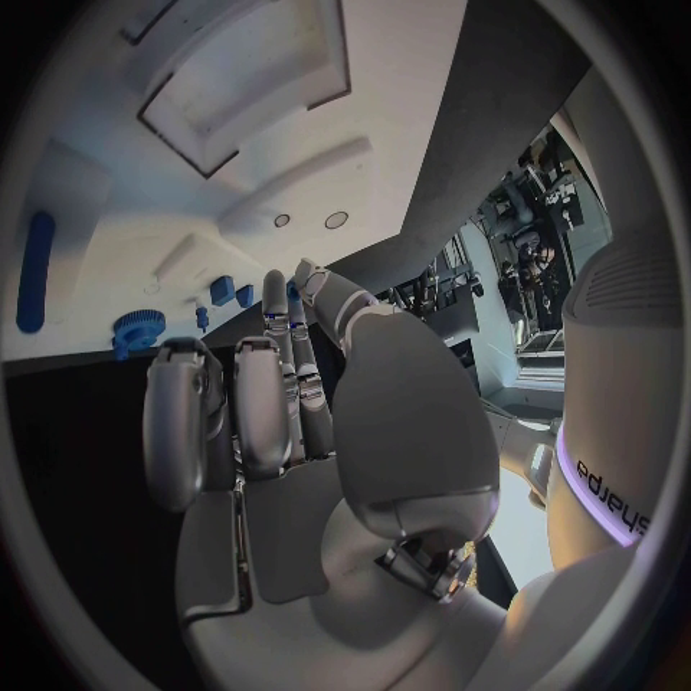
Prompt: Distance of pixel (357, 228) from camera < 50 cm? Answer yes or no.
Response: Yes

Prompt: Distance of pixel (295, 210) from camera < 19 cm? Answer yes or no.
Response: Yes

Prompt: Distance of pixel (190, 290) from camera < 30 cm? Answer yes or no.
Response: Yes

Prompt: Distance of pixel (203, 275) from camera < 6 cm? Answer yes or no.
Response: No

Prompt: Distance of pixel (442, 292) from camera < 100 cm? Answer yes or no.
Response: No

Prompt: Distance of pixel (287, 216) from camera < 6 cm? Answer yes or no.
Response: No

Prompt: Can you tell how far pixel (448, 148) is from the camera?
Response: 11.8 cm

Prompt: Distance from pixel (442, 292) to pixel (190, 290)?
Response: 159.4 cm

